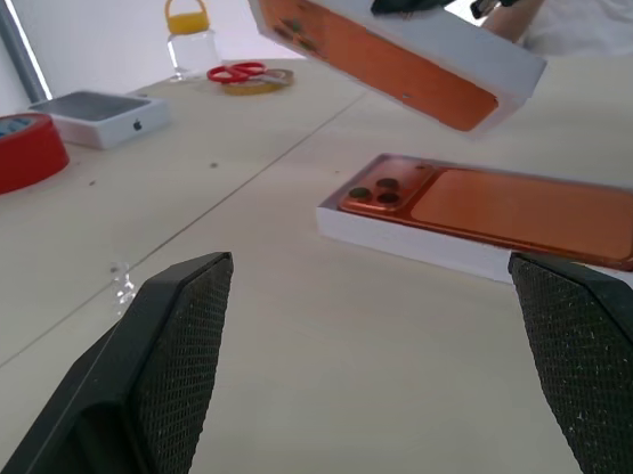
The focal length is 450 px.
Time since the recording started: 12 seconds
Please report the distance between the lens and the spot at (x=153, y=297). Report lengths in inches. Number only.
2.9
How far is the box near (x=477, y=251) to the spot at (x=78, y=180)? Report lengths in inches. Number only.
15.0
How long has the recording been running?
The recording has been running for 12 seconds.
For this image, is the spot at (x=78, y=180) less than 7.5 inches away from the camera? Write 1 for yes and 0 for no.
0
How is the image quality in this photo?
The picture is a bit soft and grainy, with a bright, washed-out background.
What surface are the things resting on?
A pale, off-white tabletop
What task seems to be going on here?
The lid is being lifted off, or put back on, a white phone box.
